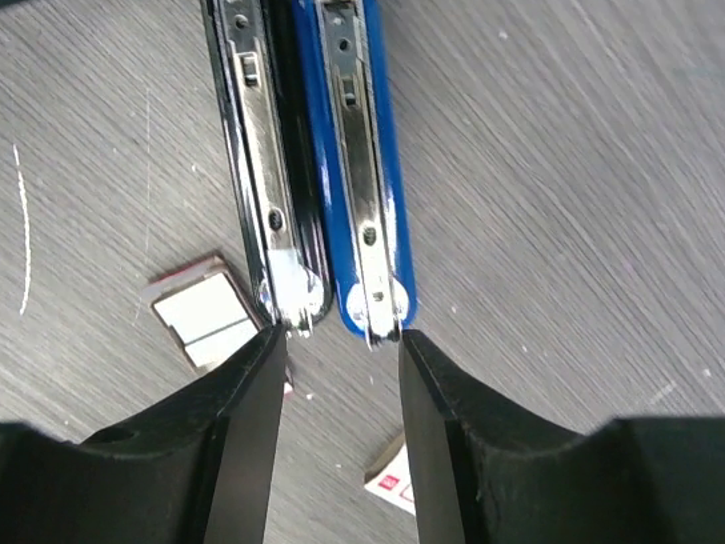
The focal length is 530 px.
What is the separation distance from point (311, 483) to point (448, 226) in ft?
0.54

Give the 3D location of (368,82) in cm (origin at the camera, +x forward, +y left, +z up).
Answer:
(18.6, -0.2, 6.7)

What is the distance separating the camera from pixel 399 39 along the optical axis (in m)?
0.21

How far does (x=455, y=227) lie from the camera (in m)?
0.24

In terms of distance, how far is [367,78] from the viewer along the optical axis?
0.613 ft

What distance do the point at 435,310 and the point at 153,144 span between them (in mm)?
147

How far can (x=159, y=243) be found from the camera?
23.3cm

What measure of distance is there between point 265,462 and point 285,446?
0.585 ft

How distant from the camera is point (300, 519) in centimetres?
30.4

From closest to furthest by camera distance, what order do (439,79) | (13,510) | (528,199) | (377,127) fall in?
1. (13,510)
2. (377,127)
3. (439,79)
4. (528,199)

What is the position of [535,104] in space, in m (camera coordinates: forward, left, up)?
(0.221, -0.072, 0.070)

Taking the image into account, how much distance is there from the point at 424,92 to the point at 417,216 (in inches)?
2.08

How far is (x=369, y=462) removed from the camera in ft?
0.95

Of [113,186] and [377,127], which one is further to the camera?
[113,186]

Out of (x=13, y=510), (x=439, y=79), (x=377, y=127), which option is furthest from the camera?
(x=439, y=79)

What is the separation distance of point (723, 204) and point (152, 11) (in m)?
0.26

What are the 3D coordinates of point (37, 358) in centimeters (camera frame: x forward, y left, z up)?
(25.1, 16.0, -4.2)

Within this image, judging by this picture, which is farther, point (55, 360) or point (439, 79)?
point (55, 360)

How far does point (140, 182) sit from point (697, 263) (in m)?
0.26

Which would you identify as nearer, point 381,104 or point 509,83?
point 381,104

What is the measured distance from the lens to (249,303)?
0.24 meters

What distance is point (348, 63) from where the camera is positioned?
18.5cm

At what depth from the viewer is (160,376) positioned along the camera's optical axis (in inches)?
10.22
